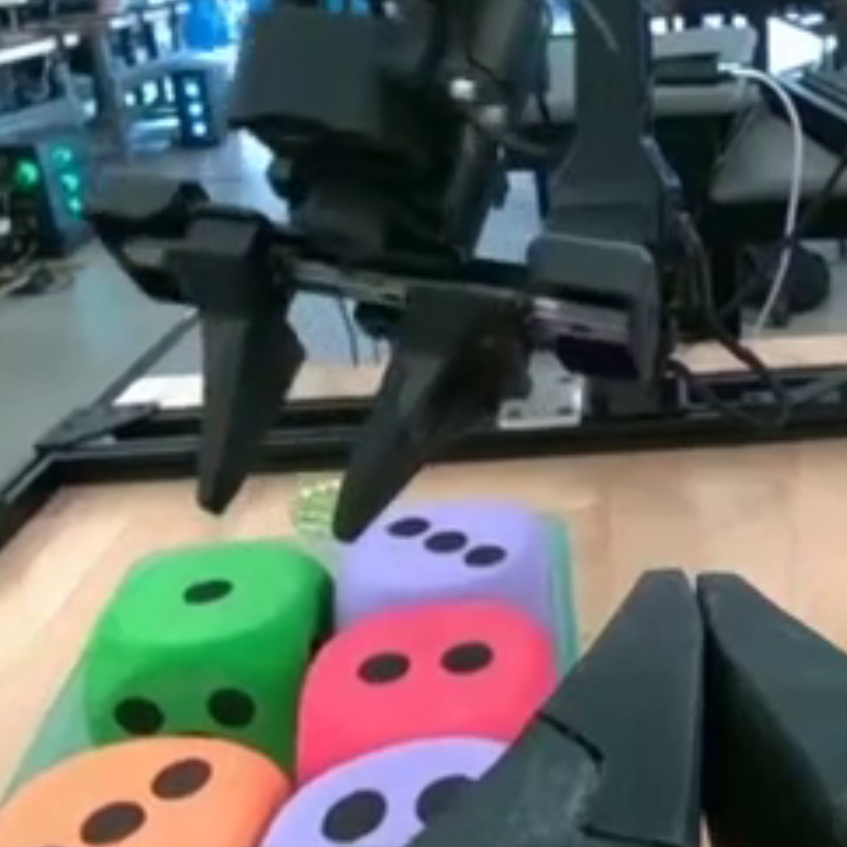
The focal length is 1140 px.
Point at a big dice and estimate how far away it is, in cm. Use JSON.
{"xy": [432, 670], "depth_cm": 36.4}
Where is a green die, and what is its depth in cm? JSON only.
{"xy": [208, 631], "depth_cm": 39.9}
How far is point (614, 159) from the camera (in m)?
0.64
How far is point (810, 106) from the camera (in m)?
1.14
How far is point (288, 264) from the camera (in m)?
0.35
